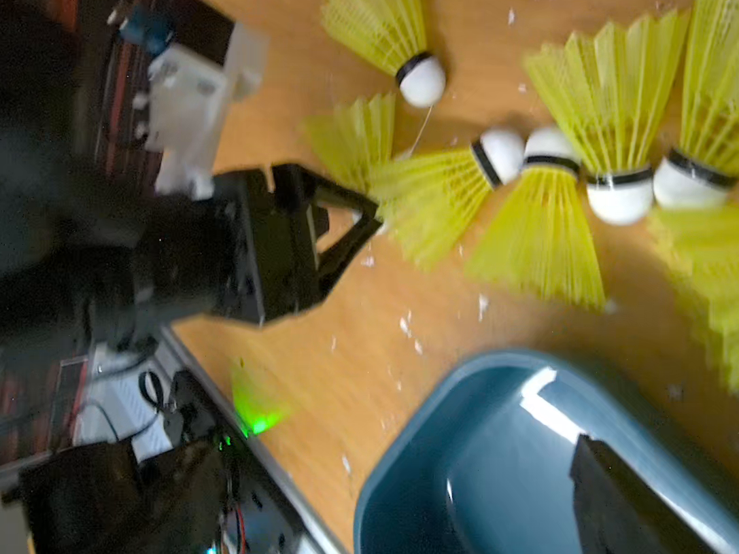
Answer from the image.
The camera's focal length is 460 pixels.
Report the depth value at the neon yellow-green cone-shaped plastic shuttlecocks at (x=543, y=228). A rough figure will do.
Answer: Maybe 22 cm.
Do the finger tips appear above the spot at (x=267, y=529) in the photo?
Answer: Yes.
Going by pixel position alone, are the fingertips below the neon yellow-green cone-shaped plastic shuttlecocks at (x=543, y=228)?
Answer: Yes.
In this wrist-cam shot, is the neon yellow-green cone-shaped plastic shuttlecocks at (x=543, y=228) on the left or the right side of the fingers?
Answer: Right, that's it.
